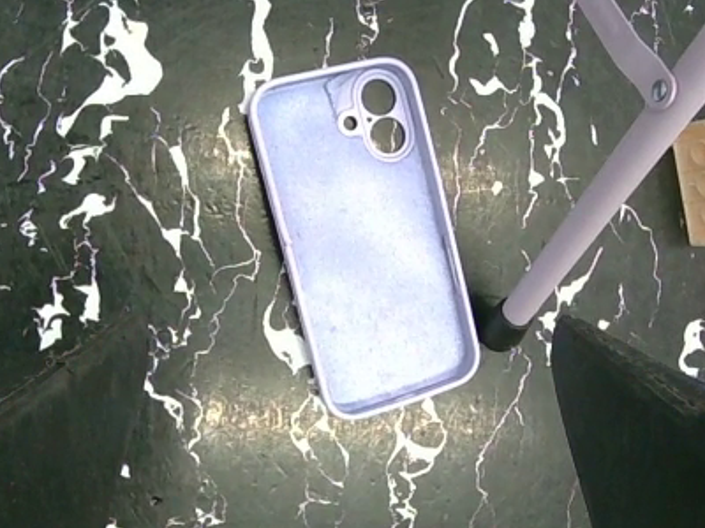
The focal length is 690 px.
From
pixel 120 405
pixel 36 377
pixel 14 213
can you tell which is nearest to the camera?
pixel 36 377

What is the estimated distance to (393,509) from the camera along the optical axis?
1.056 feet

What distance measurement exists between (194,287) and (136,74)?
91mm

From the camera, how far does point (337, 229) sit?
304 mm

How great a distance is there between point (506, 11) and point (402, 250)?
0.410 ft

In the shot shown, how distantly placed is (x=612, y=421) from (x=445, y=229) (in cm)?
20.1

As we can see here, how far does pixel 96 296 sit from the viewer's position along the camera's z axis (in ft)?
0.93

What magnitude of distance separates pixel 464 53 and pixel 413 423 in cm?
17.4

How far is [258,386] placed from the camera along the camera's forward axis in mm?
302

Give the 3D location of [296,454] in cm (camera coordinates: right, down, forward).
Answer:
(-2.5, 8.5, 30.8)

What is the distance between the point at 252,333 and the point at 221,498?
0.07 metres

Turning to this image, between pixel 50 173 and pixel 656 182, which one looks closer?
pixel 50 173

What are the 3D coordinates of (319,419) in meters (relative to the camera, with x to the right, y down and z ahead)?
(-0.014, 0.070, 0.310)

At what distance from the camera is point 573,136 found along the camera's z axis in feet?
1.10

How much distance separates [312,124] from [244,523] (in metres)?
0.18

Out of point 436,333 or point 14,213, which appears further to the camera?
point 436,333

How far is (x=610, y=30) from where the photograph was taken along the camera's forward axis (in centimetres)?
21.3

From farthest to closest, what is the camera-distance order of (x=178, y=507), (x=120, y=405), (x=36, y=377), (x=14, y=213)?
(x=178, y=507), (x=14, y=213), (x=120, y=405), (x=36, y=377)

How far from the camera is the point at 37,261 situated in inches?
10.87

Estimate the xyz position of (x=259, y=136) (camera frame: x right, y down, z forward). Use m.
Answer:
(-0.039, -0.054, 0.289)

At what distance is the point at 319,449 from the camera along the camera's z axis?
311 mm

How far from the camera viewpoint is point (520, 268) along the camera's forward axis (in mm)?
332

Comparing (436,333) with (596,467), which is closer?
(596,467)
